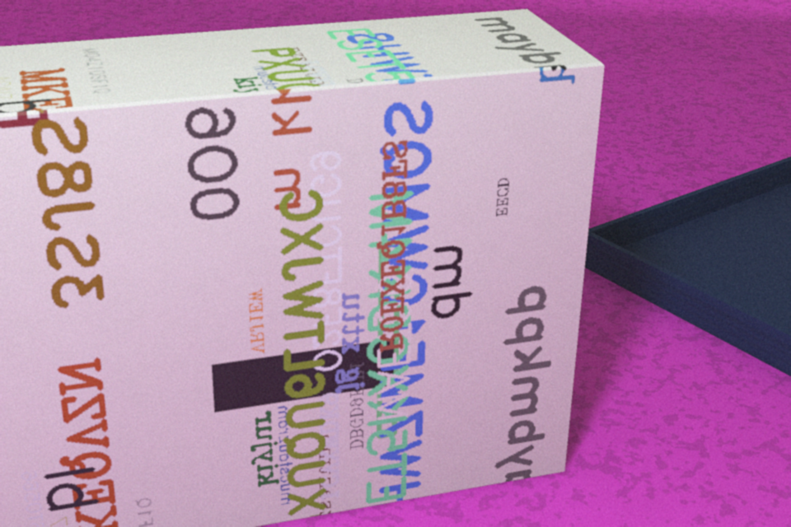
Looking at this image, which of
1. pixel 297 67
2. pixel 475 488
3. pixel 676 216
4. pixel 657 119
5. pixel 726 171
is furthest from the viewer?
pixel 657 119

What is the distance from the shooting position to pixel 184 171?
0.358m

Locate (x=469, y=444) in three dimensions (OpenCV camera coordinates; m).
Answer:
(0.026, 0.063, 0.435)

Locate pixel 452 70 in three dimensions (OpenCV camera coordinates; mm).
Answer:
(17, -58, 374)

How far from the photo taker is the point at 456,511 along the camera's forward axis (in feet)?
1.422

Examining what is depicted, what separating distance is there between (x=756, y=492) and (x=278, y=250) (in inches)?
7.74

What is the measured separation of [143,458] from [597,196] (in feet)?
1.135

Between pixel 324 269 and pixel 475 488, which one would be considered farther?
pixel 475 488

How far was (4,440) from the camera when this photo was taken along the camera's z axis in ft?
1.247

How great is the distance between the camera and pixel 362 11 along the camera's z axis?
38.36 inches

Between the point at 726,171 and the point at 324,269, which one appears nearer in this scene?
the point at 324,269

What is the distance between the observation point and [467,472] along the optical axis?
1.444 feet

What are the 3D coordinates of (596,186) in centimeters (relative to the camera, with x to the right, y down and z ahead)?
(10.9, -4.2, 68.3)

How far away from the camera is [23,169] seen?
0.344 m

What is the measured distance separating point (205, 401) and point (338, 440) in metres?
0.049

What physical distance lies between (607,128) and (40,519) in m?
0.465

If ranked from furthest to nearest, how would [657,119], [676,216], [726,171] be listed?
[657,119] → [726,171] → [676,216]

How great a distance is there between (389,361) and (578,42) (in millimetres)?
556

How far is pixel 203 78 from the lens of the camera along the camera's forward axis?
363 millimetres

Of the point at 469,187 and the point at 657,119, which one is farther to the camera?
the point at 657,119

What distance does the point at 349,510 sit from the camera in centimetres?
43.3

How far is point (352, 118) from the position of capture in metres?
0.366

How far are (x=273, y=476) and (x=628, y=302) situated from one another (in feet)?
0.712
